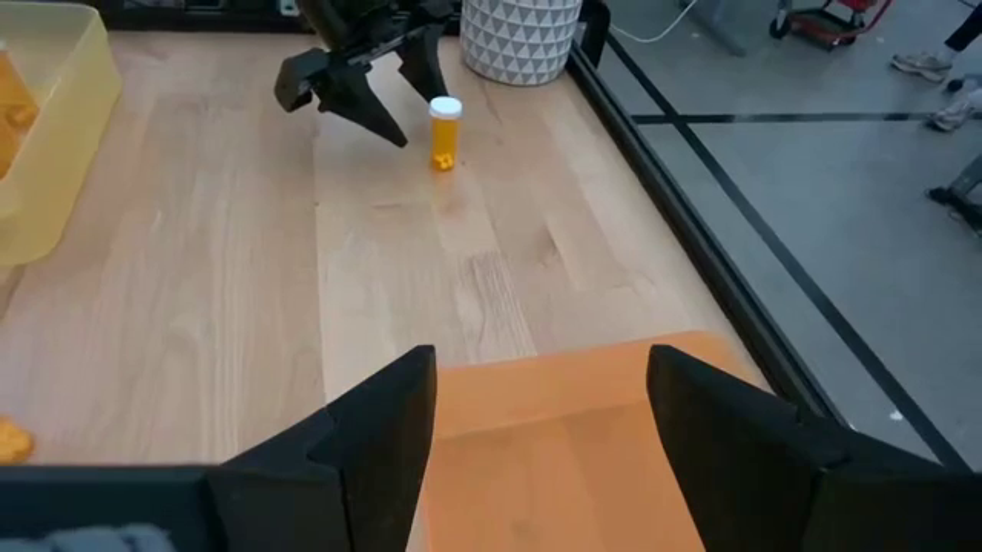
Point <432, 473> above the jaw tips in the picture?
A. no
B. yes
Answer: A
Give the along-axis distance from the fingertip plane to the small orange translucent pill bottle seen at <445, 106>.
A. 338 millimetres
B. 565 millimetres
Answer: A
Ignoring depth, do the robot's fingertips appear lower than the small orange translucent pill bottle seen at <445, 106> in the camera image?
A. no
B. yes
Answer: B
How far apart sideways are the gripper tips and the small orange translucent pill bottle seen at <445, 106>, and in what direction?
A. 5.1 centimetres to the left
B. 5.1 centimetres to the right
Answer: A
